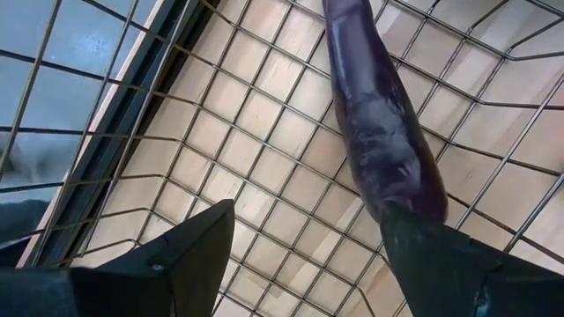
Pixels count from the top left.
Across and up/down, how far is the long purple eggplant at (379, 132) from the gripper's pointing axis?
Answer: Move 3.6 cm right and 2.1 cm up.
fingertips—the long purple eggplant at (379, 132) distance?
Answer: 5.7 cm away.
